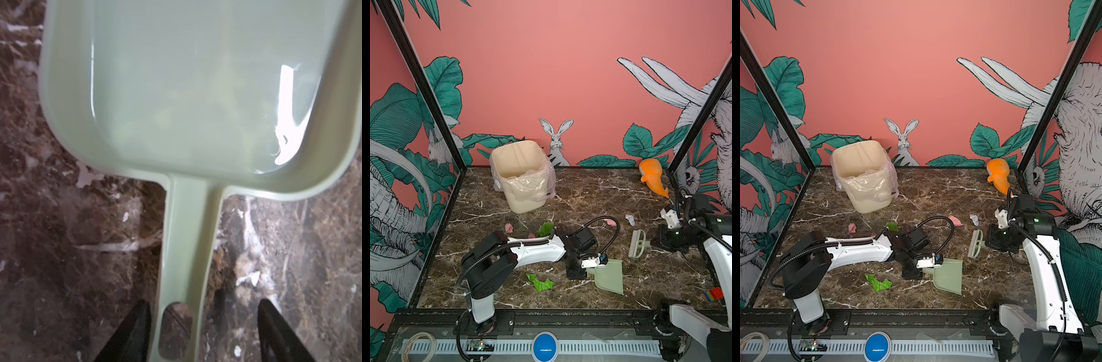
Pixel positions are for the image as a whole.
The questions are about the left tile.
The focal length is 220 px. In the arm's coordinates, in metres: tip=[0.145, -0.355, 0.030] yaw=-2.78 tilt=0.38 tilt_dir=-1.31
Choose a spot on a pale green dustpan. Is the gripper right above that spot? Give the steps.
Pale green dustpan: at (132, 80)
Going straight down, the gripper lands at: (199, 293)
Error right in the image ≈ -0.029 m
Error up in the image ≈ 0.095 m
Image right, in the arm's axes = (cos(yaw), sin(yaw)) = (cos(-2.78), sin(-2.78)) = (-0.935, -0.354)
Image up, in the arm's axes = (-sin(yaw), cos(yaw)) = (0.354, -0.935)
Move = error right × image right + error up × image up = -0.029 × (-0.935, -0.354) + 0.095 × (0.354, -0.935) = (0.061, -0.079) m
New position = tip + move = (0.145, -0.355) + (0.061, -0.079) = (0.206, -0.434) m
Distance to move = √(0.061² + (-0.079)²) = 0.100 m
Lined up (within 0.02 m)? 0.100 ≥ 0.02, so no
